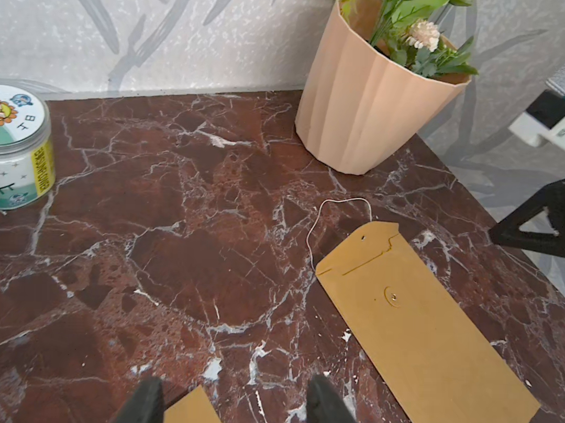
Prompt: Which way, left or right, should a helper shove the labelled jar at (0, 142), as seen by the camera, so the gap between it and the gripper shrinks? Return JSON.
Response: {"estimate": "right"}

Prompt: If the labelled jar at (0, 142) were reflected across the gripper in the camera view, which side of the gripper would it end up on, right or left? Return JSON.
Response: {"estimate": "right"}

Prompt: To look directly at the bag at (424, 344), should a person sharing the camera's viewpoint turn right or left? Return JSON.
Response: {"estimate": "right"}

